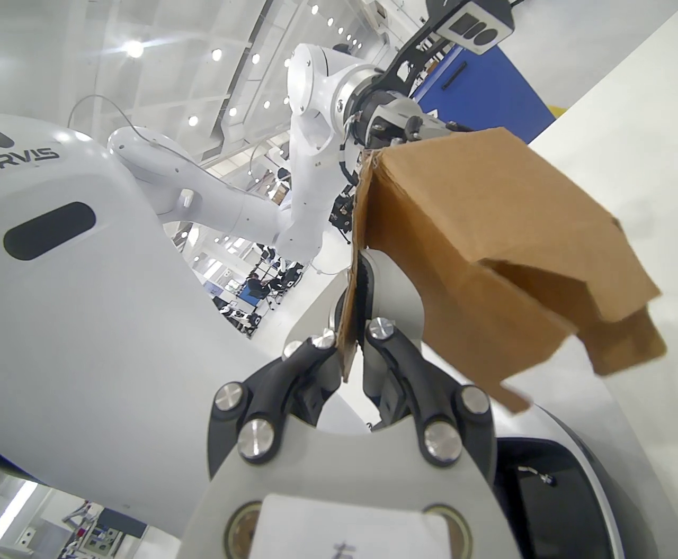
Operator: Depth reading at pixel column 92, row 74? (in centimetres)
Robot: 283
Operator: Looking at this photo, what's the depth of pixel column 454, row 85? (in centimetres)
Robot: 118
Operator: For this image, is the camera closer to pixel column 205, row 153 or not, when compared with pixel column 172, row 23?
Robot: No.
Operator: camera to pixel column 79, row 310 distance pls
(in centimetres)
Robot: 18
